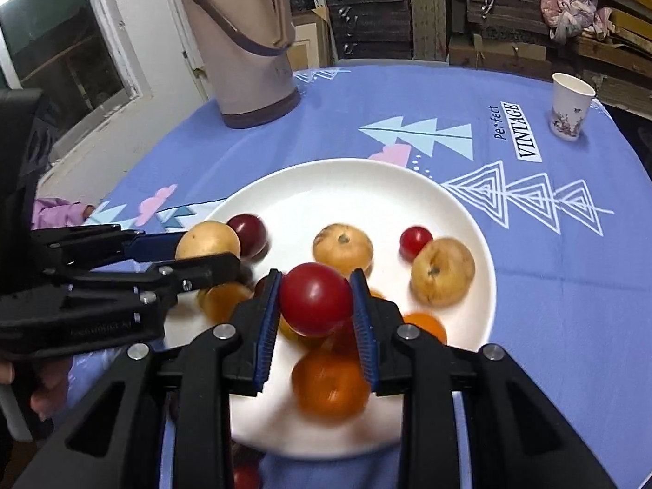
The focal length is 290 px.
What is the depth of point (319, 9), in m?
1.133
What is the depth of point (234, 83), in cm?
43.7
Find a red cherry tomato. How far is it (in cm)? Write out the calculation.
Location: (415, 237)
Edges: (400, 254), (424, 228)
Size in pixels = √((424 - 400)² + (254 - 228)²) = 35 px
True size ≈ 2.7 cm
Distance = focal length × true size / size in pixels = 290 × 2.7 / 35 = 22.4 cm
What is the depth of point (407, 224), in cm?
24.3
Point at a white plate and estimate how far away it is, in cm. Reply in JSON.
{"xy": [379, 197], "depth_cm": 26.7}
